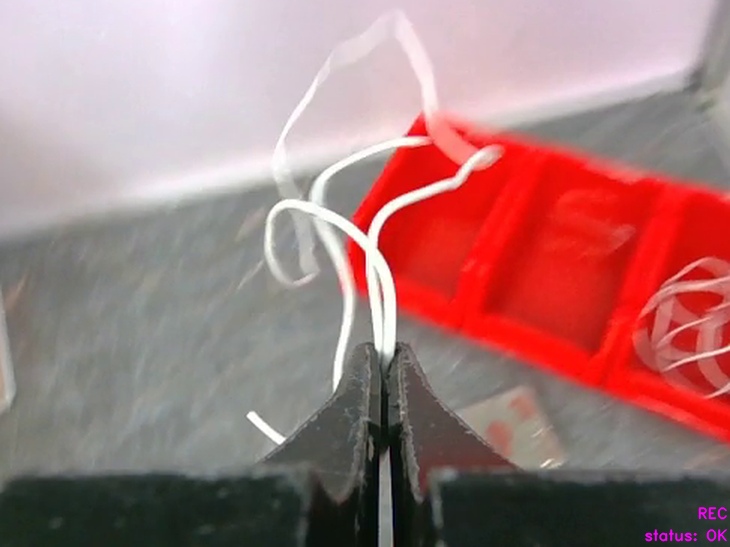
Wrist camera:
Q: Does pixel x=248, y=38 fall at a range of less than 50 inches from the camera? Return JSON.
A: {"estimate": true}
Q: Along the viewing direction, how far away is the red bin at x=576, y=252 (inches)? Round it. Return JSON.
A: {"estimate_in": 21}
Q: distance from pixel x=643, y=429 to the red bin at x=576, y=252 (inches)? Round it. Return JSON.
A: {"estimate_in": 7}
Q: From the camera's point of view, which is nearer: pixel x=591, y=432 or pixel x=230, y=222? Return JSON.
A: {"estimate": "pixel x=591, y=432"}
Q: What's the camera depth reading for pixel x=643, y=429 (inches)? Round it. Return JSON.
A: {"estimate_in": 18}
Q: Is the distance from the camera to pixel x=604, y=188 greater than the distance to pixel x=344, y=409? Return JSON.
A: {"estimate": true}
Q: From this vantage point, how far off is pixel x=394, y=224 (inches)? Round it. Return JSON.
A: {"estimate_in": 23}
